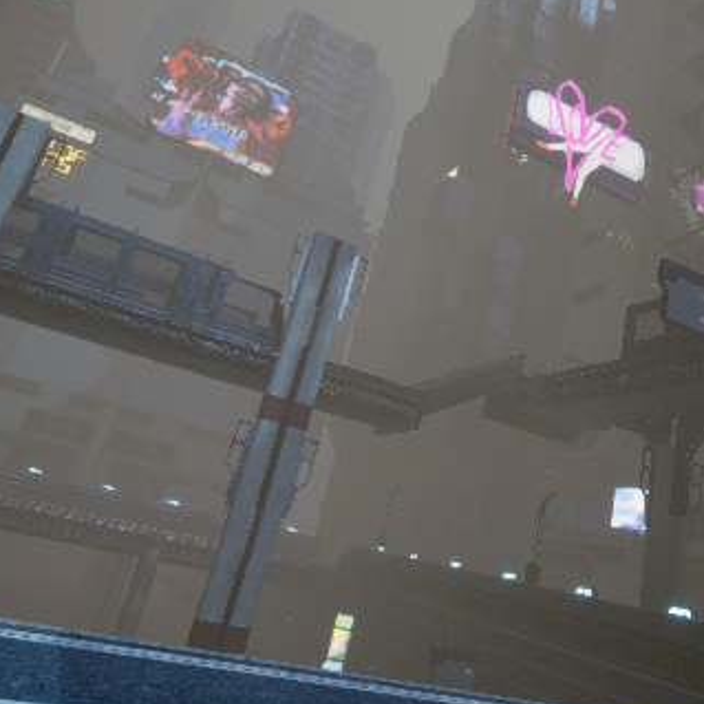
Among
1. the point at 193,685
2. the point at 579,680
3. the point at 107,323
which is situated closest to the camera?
the point at 193,685

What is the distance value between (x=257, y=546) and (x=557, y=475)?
143ft

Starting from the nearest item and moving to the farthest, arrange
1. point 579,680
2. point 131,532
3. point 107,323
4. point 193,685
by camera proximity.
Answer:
1. point 193,685
2. point 579,680
3. point 107,323
4. point 131,532

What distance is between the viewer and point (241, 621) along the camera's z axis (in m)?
30.1

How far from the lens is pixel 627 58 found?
66767mm

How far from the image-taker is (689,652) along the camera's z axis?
24627mm

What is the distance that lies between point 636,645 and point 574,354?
37059 millimetres

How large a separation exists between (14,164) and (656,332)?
43.4 m

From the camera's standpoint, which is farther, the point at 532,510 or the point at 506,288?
the point at 506,288

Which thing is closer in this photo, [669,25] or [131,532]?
[131,532]

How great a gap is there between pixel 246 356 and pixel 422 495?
50.5 meters

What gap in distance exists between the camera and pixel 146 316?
31.3 metres

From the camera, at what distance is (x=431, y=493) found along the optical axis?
257 ft

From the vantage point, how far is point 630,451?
50996mm

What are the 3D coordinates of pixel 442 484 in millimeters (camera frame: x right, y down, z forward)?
(10100, 13673, 76403)

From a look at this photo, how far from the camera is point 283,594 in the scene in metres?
65.5

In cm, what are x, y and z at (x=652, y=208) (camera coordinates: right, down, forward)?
(2566, -1223, 5633)

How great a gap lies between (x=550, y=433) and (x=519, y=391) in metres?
4.63

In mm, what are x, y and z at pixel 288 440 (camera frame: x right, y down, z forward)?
(-2522, 3623, 31743)

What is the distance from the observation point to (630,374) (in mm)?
31921

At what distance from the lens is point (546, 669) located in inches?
1206

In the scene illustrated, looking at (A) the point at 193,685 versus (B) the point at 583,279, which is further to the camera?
(B) the point at 583,279

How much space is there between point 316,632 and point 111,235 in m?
36.5
